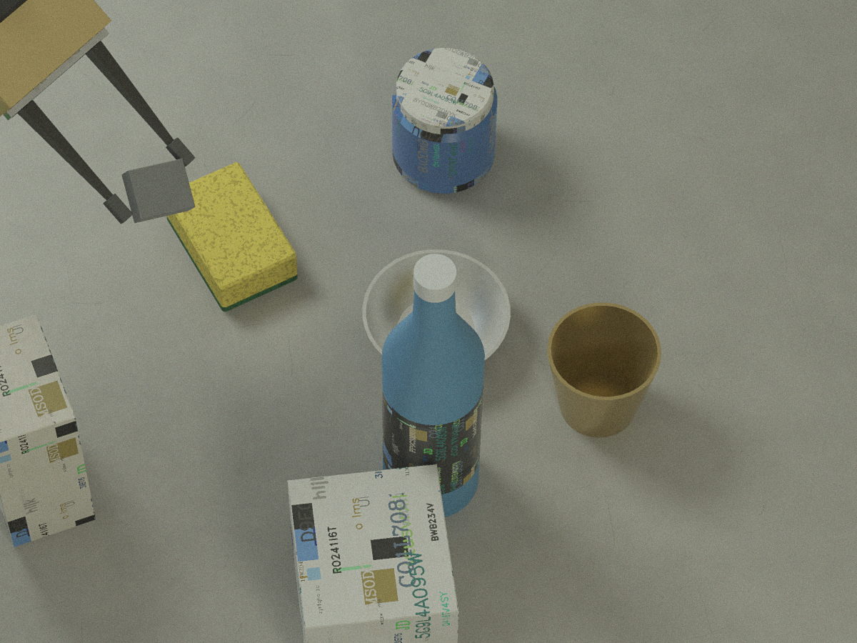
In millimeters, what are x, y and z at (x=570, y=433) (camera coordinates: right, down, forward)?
(114, 90, 2232)

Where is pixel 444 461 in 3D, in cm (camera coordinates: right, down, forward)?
(1.2, 10.6, 211.2)

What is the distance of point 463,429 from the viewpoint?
2.08 meters

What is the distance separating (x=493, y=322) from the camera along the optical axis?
2267mm

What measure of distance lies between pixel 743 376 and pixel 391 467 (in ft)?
1.02

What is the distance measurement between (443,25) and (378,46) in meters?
0.06

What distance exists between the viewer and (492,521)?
7.182 ft

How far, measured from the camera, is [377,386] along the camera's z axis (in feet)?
7.39

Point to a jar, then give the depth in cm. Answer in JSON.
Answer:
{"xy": [444, 121], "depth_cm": 226.9}

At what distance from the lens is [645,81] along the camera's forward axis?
241.6 cm

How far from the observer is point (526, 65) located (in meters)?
2.42

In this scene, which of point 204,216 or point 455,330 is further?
point 204,216

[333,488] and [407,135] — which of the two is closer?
[333,488]

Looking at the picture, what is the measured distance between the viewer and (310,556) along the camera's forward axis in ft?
6.76

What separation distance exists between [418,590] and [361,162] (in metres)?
0.47

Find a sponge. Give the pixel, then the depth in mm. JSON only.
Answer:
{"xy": [234, 238], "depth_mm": 2282}

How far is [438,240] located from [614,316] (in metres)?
0.20

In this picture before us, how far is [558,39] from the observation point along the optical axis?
8.002 ft
